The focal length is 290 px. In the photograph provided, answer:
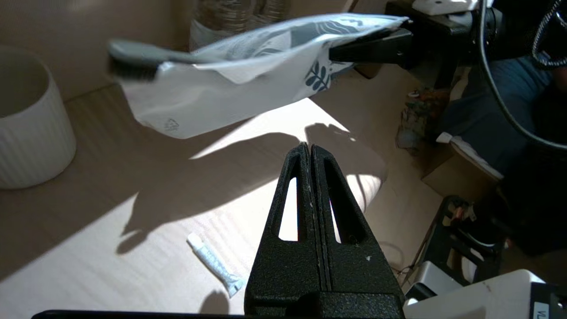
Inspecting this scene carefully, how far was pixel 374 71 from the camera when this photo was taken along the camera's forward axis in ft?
6.505

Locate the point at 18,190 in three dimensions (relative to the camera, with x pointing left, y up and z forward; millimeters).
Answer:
(247, -23, 264)

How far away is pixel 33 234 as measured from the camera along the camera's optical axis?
0.817 ft

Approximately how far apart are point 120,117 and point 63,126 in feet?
0.271

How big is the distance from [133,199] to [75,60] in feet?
0.544

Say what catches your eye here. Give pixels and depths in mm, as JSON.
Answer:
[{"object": "small white tube", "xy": [215, 265], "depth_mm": 279}, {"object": "bag", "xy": [212, 98], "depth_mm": 204}]

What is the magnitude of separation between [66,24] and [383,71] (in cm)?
211.2

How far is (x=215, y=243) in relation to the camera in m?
0.298

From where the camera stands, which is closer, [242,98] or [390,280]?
[390,280]

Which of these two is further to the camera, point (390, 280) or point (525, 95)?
point (525, 95)

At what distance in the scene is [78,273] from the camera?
0.244 metres

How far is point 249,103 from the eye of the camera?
0.228 m

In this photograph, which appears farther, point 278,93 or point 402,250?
point 402,250

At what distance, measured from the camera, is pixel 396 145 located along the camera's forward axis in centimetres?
171.5

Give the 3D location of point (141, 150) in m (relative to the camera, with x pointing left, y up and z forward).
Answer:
(0.166, 0.017, 0.329)

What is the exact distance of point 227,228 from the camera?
0.312 m

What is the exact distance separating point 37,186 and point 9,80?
97 mm

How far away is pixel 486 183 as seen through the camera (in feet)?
4.274
